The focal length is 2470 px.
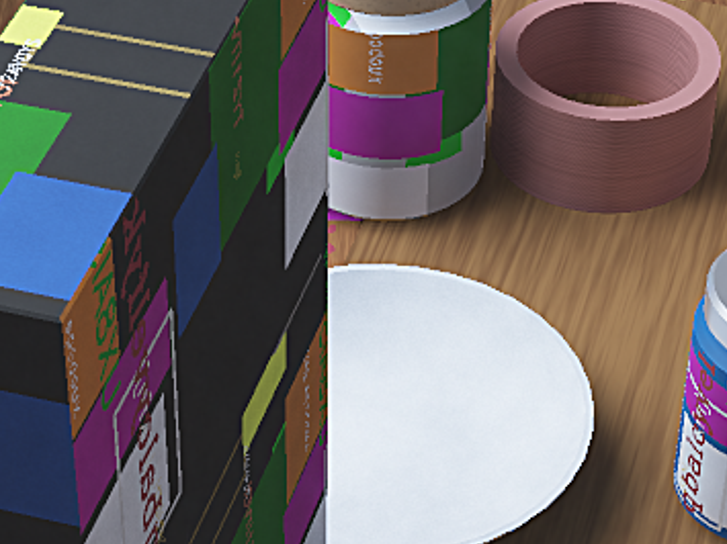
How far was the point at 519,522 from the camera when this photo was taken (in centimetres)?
84.2

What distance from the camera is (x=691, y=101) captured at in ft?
3.280

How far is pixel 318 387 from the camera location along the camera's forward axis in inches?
29.81

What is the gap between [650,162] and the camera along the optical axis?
3.302ft

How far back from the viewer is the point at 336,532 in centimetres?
87.4

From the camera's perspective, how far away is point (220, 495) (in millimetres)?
665

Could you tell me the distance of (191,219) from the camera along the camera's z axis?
0.587 meters
